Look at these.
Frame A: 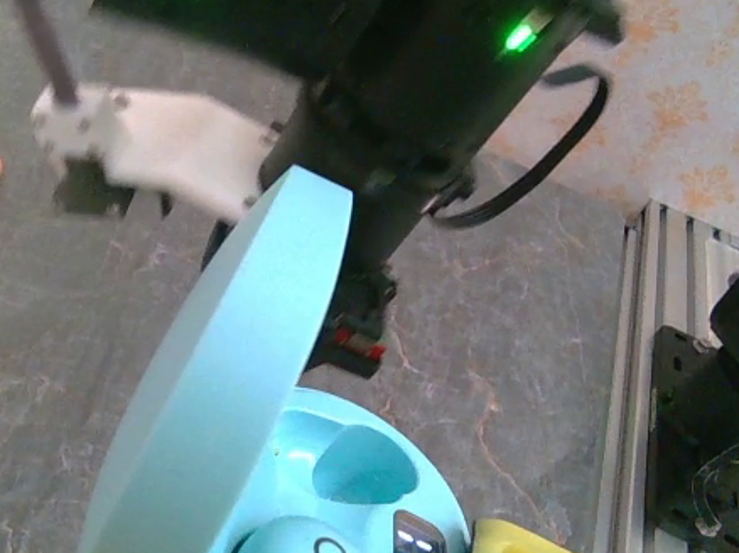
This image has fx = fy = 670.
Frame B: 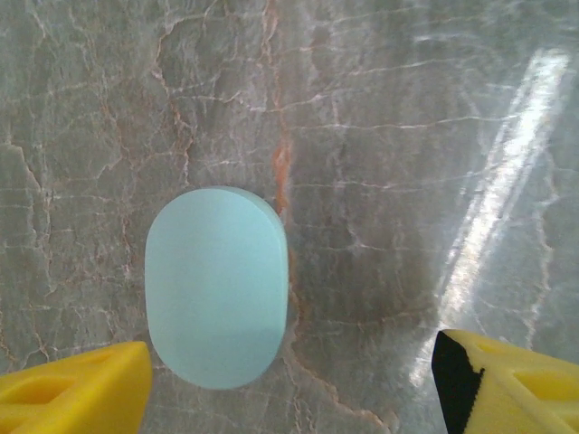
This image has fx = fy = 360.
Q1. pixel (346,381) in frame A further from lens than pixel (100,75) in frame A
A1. Nope

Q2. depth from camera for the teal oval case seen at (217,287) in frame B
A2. 4 inches

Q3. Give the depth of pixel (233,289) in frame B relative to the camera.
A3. 4 inches

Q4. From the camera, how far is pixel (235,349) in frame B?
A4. 4 inches

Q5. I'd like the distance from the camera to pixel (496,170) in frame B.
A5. 4 inches

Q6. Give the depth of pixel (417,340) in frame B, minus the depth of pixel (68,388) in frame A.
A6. -9 inches

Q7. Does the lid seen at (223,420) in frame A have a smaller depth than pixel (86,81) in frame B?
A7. Yep

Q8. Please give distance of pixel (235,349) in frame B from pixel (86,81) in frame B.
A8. 4 inches

